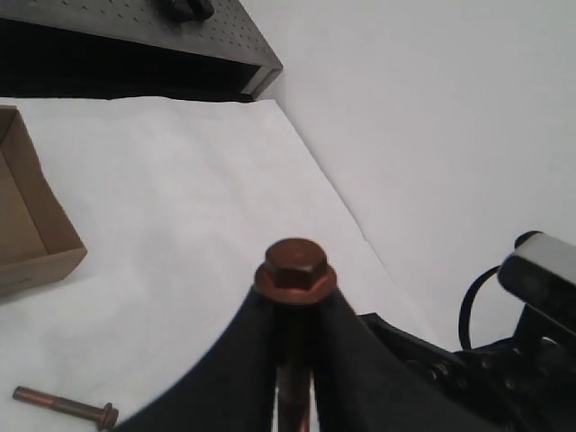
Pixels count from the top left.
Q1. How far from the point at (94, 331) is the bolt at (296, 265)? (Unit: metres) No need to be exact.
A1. 0.33m

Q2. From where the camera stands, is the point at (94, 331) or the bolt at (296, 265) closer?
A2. the bolt at (296, 265)

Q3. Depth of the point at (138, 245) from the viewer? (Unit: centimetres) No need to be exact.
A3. 45cm

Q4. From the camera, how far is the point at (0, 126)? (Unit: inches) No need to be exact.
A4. 15in

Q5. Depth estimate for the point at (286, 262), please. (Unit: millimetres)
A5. 101mm

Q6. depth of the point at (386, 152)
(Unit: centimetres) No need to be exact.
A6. 74cm

